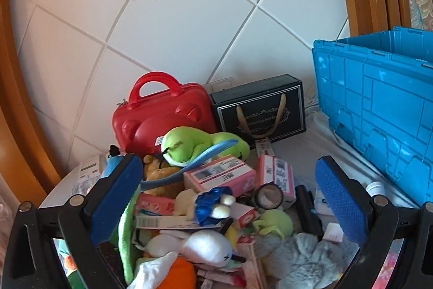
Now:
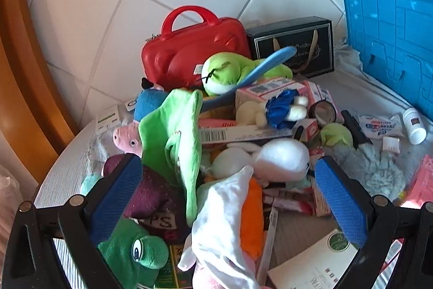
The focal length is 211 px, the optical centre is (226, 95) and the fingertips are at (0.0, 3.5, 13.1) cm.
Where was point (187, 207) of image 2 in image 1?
[125, 275]
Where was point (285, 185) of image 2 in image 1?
[213, 266]
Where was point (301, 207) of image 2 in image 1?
[233, 281]
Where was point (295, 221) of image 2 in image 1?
out of view
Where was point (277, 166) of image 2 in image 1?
[199, 255]
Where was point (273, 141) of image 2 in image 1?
[199, 232]
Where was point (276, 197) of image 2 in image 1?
[209, 271]
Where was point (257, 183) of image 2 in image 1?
[187, 262]
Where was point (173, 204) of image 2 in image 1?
[115, 270]
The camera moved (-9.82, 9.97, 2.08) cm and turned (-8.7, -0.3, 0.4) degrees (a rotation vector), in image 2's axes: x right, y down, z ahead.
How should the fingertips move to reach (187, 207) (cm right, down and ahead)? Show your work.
In image 1: (125, 275)
Lens distortion: too large to triangulate
Estimated depth ≈ 20.5 cm
Right of the camera ≈ -4.2 cm
Down from the camera ≈ 12.3 cm
Offset = (right, down, depth) − fingertips = (-4.2, 12.3, 20.5) − (0.0, 3.5, 13.1) = (-4.2, 8.8, 7.4) cm
Would the fingertips close on that exact spot? no
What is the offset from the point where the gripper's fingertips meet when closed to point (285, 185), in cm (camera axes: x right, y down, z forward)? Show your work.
In image 1: (213, 266)
Lens distortion: too large to triangulate
Estimated depth ≈ 27.3 cm
Right of the camera ≈ 8.5 cm
Down from the camera ≈ 12.9 cm
Offset = (right, down, depth) − fingertips = (8.5, 12.9, 27.3) − (0.0, 3.5, 13.1) = (8.5, 9.4, 14.2) cm
Would the fingertips close on that exact spot? no
